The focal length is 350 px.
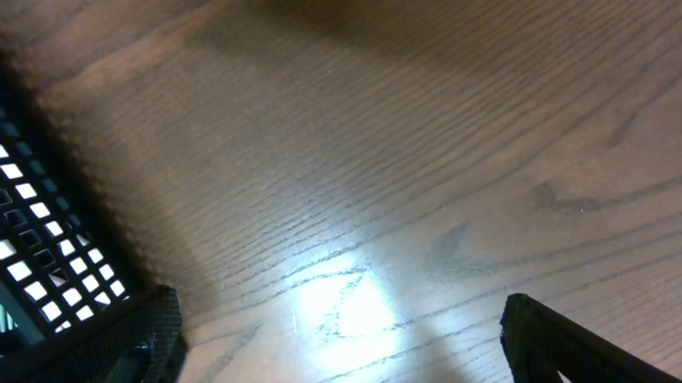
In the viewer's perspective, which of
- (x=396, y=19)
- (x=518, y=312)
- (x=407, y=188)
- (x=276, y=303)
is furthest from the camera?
(x=276, y=303)

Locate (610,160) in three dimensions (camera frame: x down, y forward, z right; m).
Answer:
(-0.019, 0.214, 0.170)

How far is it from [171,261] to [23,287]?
0.083 metres

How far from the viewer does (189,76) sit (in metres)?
0.207

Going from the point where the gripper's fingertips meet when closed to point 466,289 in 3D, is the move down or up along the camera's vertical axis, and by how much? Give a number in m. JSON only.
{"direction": "down", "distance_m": 0.034}

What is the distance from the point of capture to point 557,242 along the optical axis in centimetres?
22.7

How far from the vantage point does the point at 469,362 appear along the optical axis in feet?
0.819

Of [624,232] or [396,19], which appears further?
[624,232]

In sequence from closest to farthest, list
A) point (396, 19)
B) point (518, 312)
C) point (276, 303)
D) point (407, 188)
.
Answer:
1. point (518, 312)
2. point (396, 19)
3. point (407, 188)
4. point (276, 303)

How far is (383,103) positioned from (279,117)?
63 millimetres

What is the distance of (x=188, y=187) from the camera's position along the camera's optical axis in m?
0.223

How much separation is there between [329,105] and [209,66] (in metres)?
0.075

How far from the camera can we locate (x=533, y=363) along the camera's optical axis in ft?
0.272

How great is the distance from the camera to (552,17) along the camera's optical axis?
19.6 centimetres

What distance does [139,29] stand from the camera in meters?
0.201

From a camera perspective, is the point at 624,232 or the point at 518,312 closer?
the point at 518,312

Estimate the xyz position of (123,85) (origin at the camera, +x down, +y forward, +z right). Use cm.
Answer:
(-6.4, 20.9, -13.1)

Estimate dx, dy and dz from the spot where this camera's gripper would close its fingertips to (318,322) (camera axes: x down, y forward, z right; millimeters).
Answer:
(59, 149, -14)

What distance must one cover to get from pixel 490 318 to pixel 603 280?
0.079 metres

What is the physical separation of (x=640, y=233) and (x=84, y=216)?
14.06 inches

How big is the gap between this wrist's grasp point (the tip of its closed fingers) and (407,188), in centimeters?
13.8

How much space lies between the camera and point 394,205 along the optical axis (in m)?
0.223

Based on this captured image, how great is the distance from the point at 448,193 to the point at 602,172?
9.7 centimetres

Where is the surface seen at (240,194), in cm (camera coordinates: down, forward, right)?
(0.3, 22.3, -6.3)

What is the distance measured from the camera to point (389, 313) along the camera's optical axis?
24.1 centimetres

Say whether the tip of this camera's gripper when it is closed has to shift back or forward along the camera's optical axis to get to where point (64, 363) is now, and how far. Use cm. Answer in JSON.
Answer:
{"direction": "back", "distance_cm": 3.4}

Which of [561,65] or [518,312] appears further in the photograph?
[561,65]
